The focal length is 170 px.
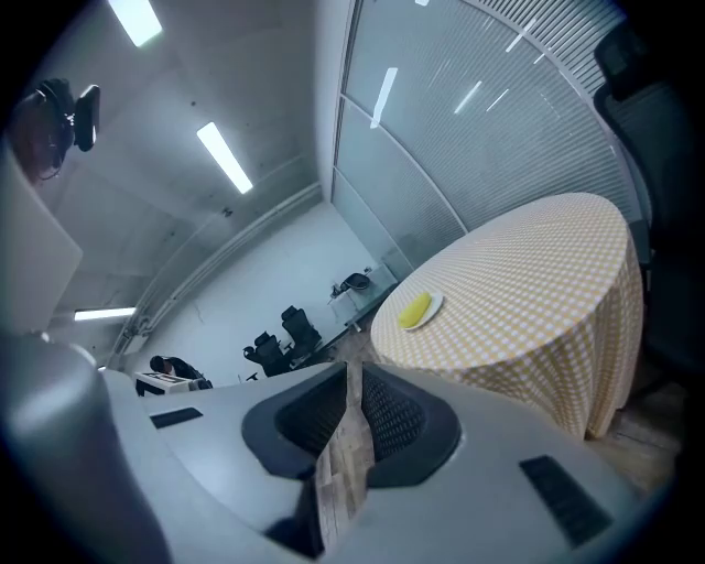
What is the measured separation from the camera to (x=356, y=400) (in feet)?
4.419

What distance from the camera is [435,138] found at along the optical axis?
2.743 feet

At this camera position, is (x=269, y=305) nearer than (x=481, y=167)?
No

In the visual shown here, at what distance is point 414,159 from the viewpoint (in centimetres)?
109.5

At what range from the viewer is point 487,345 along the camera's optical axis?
22.3 cm

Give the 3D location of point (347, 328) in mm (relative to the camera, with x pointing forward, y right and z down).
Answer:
(3129, -140, 919)

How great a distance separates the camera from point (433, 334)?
1.186ft

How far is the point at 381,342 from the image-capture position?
0.504 metres

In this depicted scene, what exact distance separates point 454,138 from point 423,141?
0.248 meters

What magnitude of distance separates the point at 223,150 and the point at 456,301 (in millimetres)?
2337

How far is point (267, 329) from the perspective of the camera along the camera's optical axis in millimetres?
2979

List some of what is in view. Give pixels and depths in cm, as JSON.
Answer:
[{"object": "plate", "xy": [435, 305], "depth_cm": 46.7}]

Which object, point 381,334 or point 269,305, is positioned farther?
point 269,305

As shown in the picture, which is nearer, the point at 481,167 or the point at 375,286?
the point at 481,167

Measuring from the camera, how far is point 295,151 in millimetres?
2624

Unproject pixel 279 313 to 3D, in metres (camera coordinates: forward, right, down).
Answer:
(3.043, -1.466, 0.629)

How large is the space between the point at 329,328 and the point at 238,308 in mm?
1913

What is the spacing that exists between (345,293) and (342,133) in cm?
226.9
